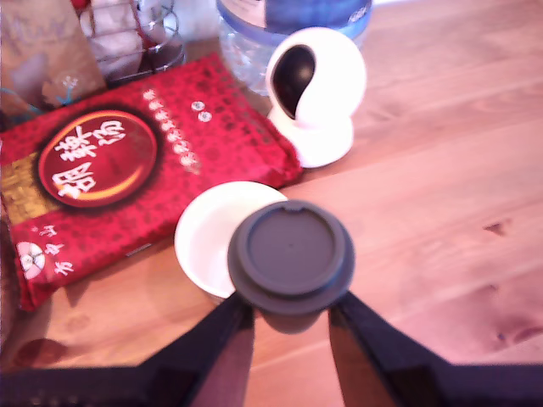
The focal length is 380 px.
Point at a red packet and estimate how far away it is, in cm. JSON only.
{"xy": [119, 170], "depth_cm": 30.5}
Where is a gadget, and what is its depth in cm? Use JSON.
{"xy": [316, 93], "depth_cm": 28.7}
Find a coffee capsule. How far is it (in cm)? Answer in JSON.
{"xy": [290, 254], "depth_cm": 9.3}
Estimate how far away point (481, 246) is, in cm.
32.8
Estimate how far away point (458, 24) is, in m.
0.492
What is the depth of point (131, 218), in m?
0.289
